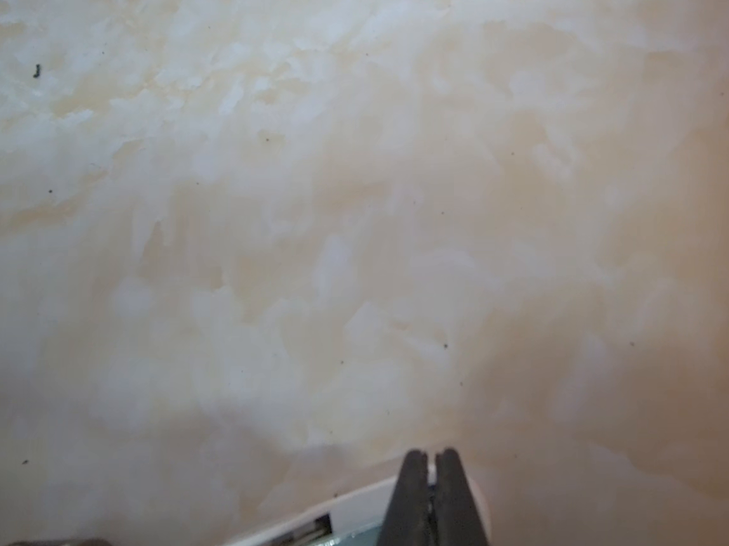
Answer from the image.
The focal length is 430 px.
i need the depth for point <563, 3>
5.3 in.
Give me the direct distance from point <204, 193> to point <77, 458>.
3.6 in.
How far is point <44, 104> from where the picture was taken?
8.6 in.
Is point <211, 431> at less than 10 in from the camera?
Yes.
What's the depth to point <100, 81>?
8.2 in.
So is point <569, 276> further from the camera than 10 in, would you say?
No.
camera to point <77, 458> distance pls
6.3 in.
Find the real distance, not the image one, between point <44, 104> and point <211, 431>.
6.8 in.
